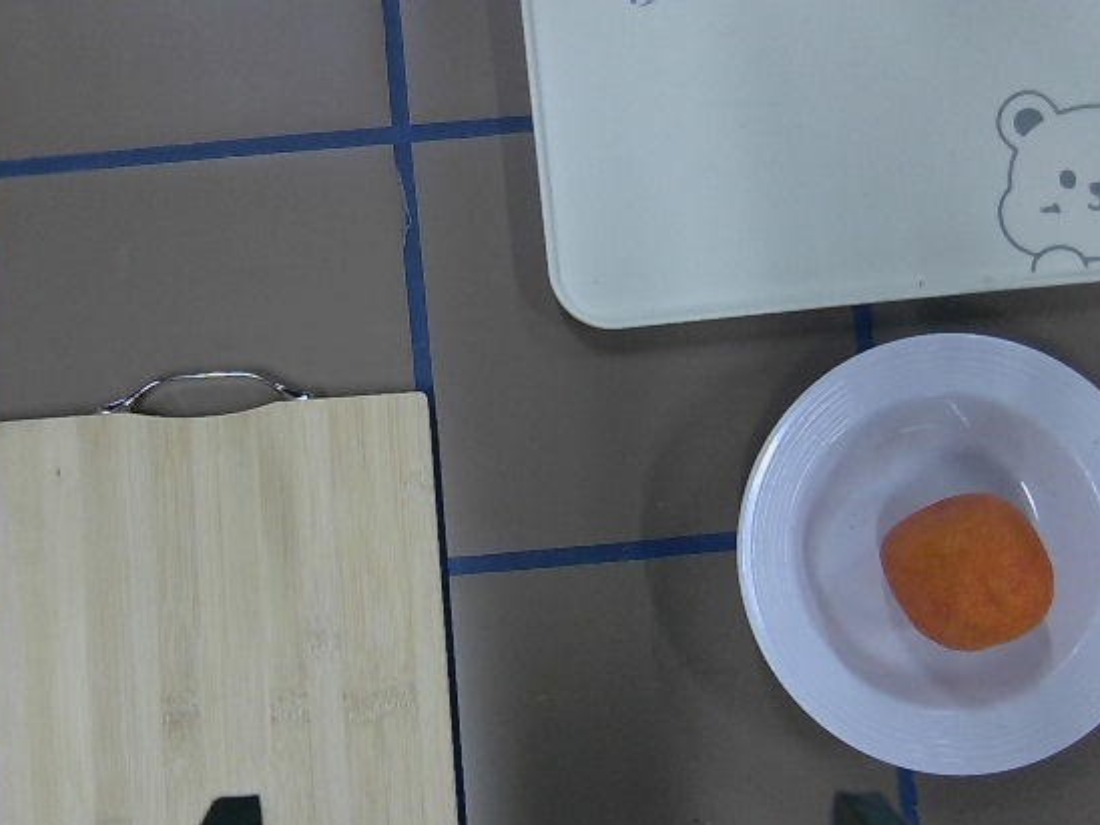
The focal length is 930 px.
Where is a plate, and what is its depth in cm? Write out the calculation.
Pixel: (924, 420)
Edges: (921, 338), (921, 769)
Size in the image = 769 - 338 = 431 px
Physical size ≈ 21.9 cm
Distance from the camera = focal length × physical size / size in the image = 930 × 21.9 / 431 = 47.3 cm
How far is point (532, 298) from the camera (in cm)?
51.2
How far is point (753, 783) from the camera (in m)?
0.50
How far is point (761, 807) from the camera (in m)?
0.50
